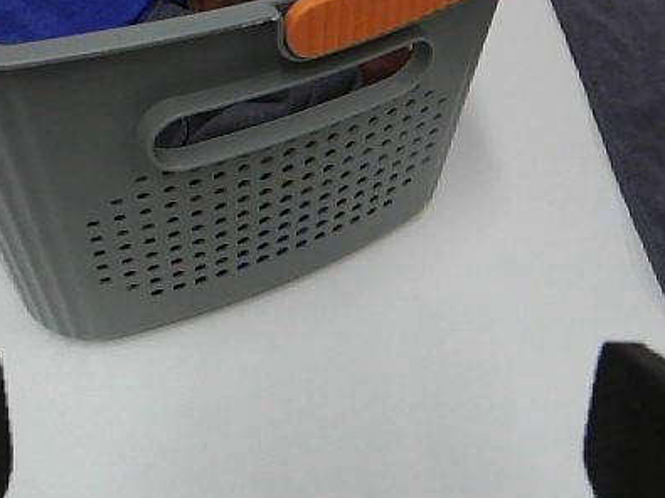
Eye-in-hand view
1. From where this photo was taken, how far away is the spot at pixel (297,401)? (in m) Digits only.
0.392
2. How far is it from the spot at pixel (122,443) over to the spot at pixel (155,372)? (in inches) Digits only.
1.4
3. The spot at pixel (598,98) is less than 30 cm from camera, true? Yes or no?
no
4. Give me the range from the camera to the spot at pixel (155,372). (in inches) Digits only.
15.5
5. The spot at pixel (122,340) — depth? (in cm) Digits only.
40.2
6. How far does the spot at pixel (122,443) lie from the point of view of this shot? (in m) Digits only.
0.373
